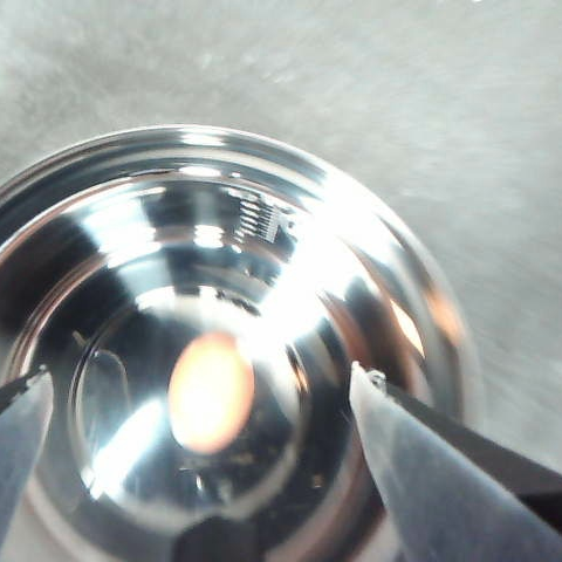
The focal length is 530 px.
Along the gripper's pointing direction, the egg near column 211, row 392 lies ahead of the fingertips by 4.7 inches.
